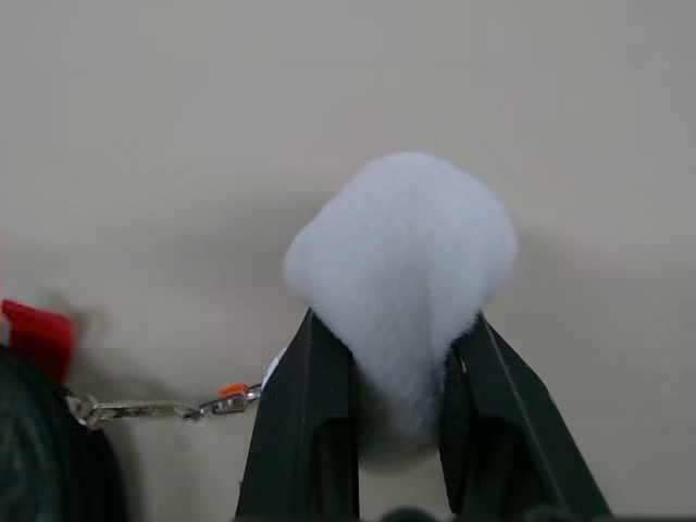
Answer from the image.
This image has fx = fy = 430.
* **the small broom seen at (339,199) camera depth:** Not in this picture
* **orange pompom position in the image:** Not found
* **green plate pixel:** Not in frame
